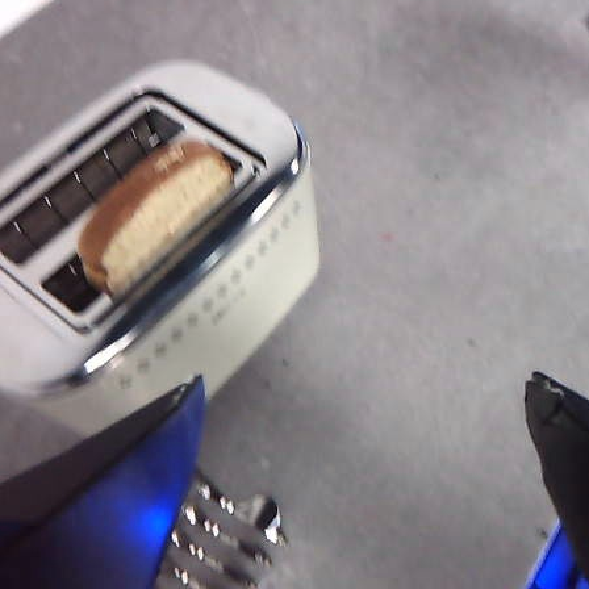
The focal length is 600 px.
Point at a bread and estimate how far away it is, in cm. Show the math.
Pixel: (153, 211)
Edge pixels: (85, 272), (216, 150)
Size in pixels = √((216 - 85)² + (272 - 150)²) = 179 px
Physical size ≈ 10.1 cm
Depth = focal length × physical size / size in pixels = 600 × 10.1 / 179 = 33.9 cm
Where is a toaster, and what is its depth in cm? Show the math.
Pixel: (232, 297)
Edge pixels: (42, 141), (232, 371)
Size in pixels = √((232 - 42)² + (371 - 141)²) = 298 px
Physical size ≈ 21.7 cm
Depth = focal length × physical size / size in pixels = 600 × 21.7 / 298 = 43.7 cm
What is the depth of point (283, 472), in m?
0.482
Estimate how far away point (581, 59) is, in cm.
70.1
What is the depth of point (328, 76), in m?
0.688
